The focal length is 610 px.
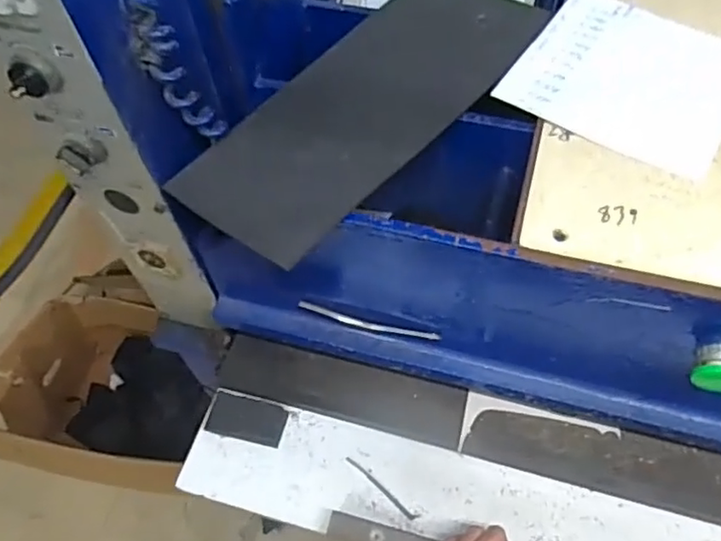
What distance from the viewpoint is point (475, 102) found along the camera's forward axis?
22.80 inches

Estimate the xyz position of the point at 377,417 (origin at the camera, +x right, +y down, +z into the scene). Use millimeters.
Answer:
(20, 169, 693)

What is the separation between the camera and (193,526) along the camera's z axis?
170.5 cm

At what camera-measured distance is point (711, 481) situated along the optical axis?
608 millimetres

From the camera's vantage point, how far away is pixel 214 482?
668 mm

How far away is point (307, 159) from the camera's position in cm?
53.2

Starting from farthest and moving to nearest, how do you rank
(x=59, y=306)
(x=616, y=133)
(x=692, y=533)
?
(x=59, y=306) → (x=692, y=533) → (x=616, y=133)

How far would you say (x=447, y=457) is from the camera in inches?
25.91

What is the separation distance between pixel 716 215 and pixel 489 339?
0.220m

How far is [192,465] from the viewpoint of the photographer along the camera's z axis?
26.78 inches

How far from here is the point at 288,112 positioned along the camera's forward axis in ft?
1.879

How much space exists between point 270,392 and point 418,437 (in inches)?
7.13

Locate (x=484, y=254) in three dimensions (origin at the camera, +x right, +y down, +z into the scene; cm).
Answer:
(9.6, -1.2, 47.2)

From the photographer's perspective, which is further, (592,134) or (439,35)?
(439,35)

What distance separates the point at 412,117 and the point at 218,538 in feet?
5.001

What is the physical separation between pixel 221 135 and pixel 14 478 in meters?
1.679

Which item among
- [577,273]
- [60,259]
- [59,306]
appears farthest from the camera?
[60,259]

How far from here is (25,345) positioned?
166.3 cm

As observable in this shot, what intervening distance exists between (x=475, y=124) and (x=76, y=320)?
1504 mm

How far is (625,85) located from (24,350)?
1615 mm

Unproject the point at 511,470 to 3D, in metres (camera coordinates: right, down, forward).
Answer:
(0.164, 0.217, 0.651)

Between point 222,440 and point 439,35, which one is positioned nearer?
point 439,35

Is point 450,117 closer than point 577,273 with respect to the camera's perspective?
No
